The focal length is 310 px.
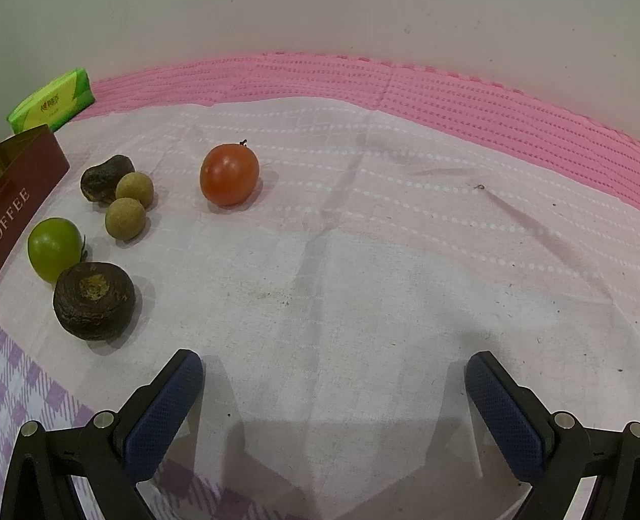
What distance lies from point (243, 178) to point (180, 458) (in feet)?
0.43

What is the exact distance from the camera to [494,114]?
0.763ft

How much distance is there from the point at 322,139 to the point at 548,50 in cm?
30.1

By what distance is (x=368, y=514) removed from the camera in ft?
0.25

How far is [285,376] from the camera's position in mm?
108

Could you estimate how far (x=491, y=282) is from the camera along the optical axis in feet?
0.42

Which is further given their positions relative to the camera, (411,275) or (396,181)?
(396,181)

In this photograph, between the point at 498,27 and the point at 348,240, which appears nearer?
the point at 348,240

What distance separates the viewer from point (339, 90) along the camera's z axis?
0.834 feet

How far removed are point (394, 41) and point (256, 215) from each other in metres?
0.28

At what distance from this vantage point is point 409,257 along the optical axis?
0.449 ft

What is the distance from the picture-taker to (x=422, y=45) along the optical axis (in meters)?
0.28

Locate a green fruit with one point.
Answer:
(54, 247)

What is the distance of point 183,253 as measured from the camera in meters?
0.15

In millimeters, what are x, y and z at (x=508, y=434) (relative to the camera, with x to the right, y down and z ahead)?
(54, 51, 67)

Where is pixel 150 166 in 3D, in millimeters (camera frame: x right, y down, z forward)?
(-125, -69, 197)

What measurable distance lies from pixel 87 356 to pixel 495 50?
43.8cm

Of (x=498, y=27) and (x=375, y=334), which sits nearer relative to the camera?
(x=375, y=334)

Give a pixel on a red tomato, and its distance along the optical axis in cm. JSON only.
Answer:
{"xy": [229, 174], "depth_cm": 14.9}
